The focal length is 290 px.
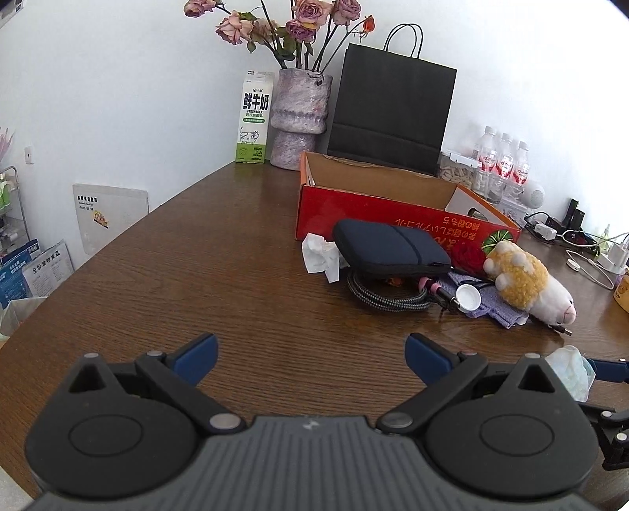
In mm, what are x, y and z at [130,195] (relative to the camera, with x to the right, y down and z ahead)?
(-634, -239, 867)

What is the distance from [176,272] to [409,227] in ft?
0.835

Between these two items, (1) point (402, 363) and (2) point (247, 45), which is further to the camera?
(2) point (247, 45)

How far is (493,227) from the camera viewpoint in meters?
0.348

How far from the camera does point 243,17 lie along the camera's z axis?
417 mm

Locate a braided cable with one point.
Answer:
[376,298]

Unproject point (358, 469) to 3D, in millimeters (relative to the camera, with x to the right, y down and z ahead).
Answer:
(9, 38, 44)

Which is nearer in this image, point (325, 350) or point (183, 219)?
point (325, 350)

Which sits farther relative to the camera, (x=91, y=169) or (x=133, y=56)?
(x=91, y=169)

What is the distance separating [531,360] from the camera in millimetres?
76

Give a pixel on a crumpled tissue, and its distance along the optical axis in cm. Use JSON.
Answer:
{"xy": [320, 254], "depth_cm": 31.0}

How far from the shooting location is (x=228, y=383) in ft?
0.582

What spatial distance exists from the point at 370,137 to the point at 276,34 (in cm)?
32.4

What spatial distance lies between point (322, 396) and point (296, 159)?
0.580 m

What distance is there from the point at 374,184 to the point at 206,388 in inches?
19.05

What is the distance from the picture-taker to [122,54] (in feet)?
2.039

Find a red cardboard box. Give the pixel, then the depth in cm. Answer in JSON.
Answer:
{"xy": [396, 214], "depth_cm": 33.9}

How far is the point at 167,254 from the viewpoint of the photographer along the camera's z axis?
29.3cm

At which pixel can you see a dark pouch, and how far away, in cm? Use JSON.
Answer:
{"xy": [389, 248], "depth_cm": 26.0}

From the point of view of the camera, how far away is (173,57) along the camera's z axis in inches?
25.04

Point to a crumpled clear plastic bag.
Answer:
[570,371]

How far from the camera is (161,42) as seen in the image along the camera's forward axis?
1.997 ft

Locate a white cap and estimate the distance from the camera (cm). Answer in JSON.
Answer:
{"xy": [467, 298], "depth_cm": 27.3}
